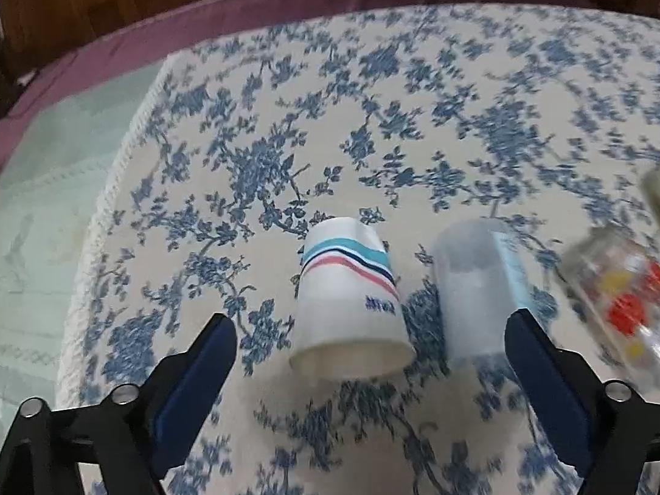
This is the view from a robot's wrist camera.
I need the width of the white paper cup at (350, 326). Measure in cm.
about 5.7 cm

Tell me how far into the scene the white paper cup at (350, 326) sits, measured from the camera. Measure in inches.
about 7.1 in

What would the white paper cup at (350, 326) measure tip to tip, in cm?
about 10.5 cm

